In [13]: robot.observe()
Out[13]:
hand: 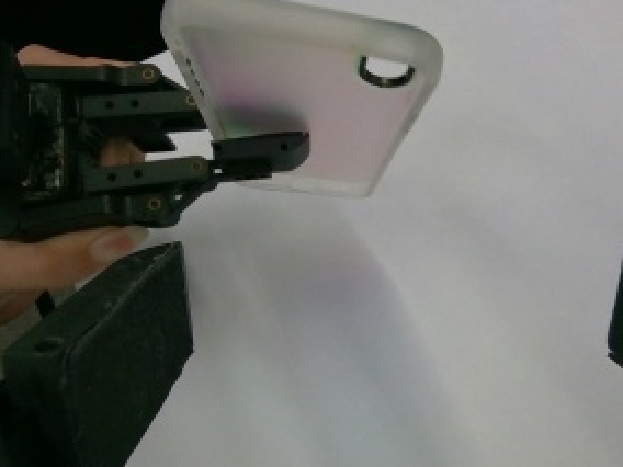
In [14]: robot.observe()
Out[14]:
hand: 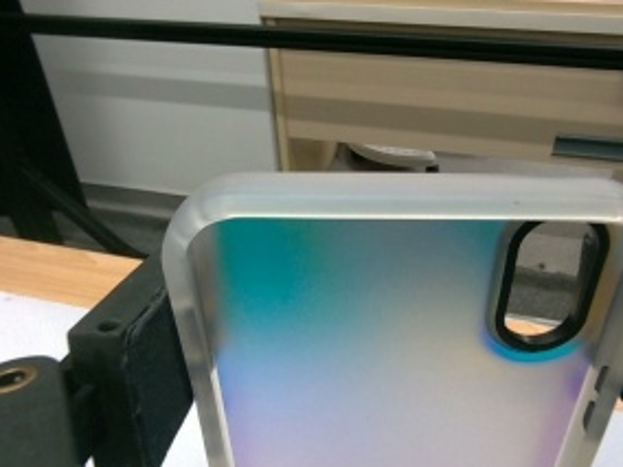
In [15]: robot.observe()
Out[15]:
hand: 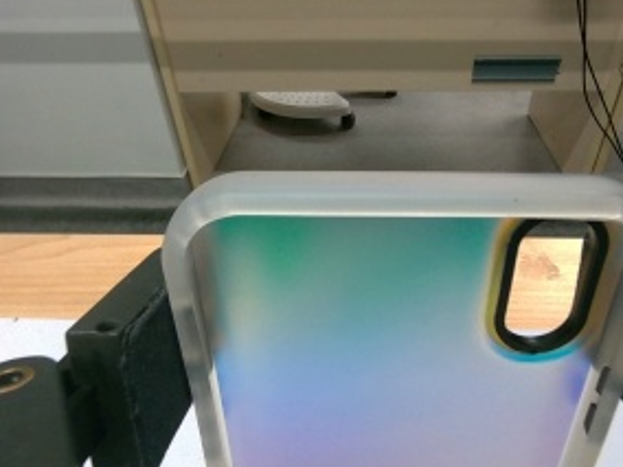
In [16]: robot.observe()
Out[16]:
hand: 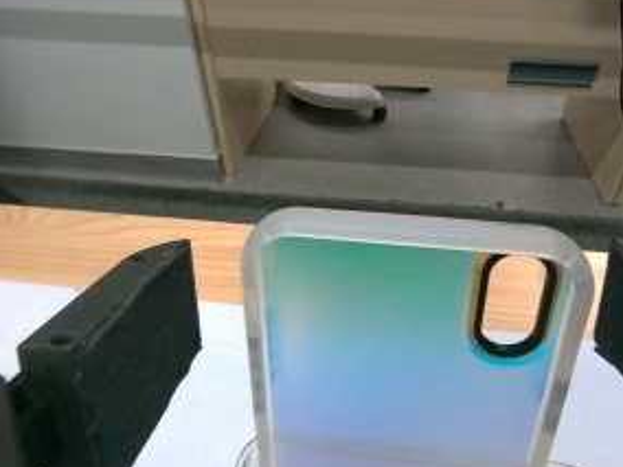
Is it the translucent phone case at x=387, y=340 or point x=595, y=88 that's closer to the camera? The translucent phone case at x=387, y=340
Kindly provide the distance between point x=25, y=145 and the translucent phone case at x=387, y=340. 1.764 m
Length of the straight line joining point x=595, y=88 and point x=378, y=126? 0.792 m
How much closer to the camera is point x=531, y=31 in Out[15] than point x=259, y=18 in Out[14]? 0.190 m
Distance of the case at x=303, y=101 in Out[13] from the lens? 0.166 m
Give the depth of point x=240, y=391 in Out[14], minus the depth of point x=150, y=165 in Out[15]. -1.363 m
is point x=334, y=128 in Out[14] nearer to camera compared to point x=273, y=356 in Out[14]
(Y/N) N
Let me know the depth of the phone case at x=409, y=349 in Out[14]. 0.075 m
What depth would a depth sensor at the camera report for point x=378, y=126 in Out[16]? 1.775 m
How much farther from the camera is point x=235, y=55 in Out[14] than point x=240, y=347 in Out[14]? 1.302 m
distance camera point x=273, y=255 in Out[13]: 0.307 m
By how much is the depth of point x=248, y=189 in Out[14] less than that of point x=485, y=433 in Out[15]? 0.022 m
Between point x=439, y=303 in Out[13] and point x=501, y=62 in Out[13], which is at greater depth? Point x=501, y=62 in Out[13]
